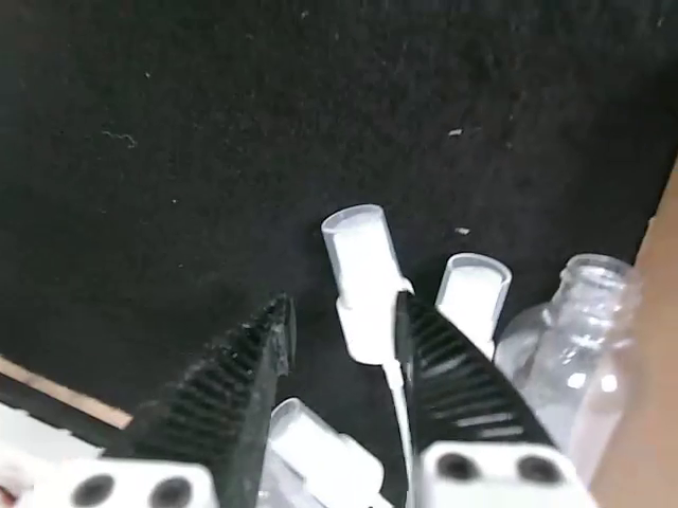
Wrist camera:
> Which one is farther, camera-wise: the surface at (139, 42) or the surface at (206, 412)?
the surface at (139, 42)
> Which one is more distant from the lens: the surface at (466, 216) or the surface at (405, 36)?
the surface at (466, 216)
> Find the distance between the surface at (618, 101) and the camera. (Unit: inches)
5.3 inches
